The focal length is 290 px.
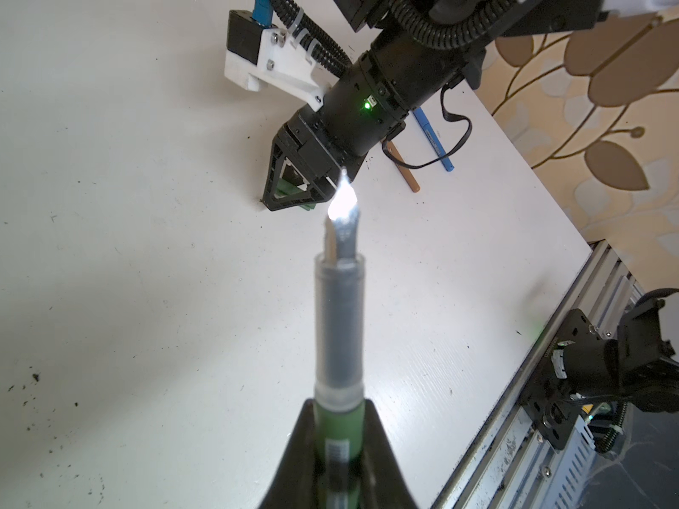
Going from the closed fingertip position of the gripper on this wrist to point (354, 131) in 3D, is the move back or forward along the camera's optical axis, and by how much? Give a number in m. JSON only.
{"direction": "forward", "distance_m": 0.127}

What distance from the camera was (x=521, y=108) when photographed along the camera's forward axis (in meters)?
0.57

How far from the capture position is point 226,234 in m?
0.29

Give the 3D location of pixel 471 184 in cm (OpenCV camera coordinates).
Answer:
(21.3, -10.7, 46.0)

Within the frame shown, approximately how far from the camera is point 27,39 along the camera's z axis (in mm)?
281

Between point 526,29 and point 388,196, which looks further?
point 388,196

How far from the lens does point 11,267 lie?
218mm

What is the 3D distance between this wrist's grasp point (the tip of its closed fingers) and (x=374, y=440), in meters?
0.02

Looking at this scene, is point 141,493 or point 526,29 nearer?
point 526,29

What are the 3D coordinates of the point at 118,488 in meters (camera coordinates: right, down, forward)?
(-0.155, 0.153, 0.199)

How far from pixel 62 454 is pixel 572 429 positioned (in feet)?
1.69

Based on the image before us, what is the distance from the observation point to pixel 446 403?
312mm

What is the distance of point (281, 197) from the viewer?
0.926 ft

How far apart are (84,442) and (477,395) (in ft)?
1.20

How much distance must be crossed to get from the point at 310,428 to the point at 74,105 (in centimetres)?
36.8

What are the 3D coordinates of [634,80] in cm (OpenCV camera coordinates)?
(46.8, -25.9, 44.9)

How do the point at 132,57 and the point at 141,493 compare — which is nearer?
the point at 141,493

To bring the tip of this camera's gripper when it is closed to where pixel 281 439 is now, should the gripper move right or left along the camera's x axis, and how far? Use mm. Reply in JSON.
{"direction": "left", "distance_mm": 49}

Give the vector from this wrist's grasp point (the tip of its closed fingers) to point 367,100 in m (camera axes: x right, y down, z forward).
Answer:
(0.021, -0.156, 0.113)

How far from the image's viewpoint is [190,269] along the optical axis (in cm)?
26.4

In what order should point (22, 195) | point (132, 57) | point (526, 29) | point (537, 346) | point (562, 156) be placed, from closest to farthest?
point (526, 29)
point (22, 195)
point (132, 57)
point (537, 346)
point (562, 156)

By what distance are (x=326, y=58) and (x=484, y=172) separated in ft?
1.20

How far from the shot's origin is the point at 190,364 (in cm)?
23.9

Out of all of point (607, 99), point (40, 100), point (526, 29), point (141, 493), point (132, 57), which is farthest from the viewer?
point (607, 99)

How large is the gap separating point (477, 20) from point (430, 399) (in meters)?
0.31

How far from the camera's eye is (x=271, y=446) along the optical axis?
0.24 m

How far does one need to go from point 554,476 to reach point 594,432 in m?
0.11
